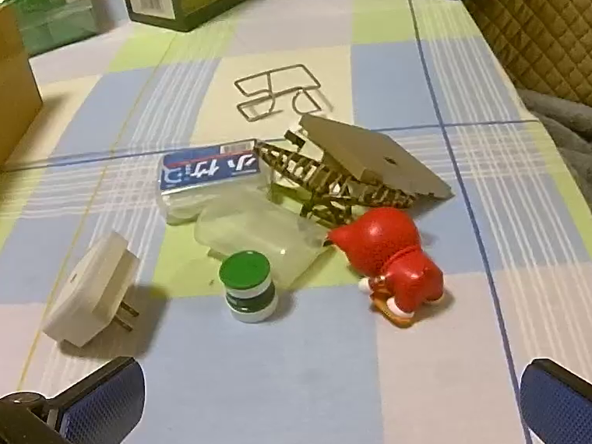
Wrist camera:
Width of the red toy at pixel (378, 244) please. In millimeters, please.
42
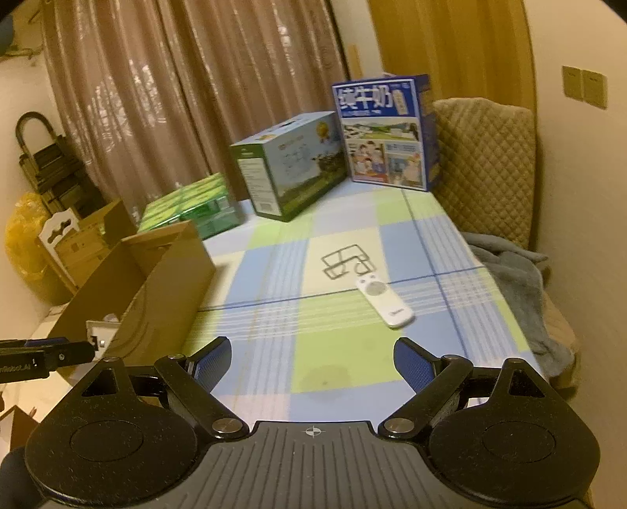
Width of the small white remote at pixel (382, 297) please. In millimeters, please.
40
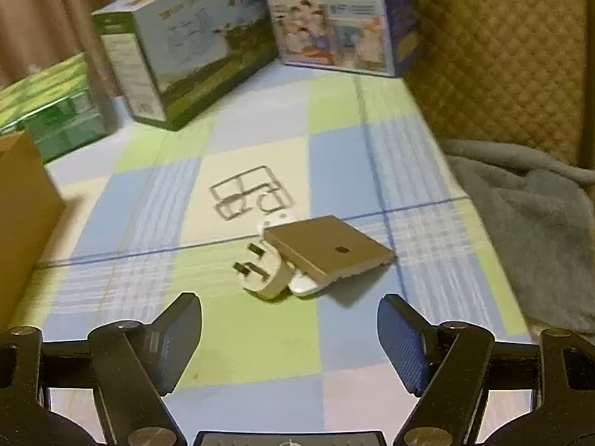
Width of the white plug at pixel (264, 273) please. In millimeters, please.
46
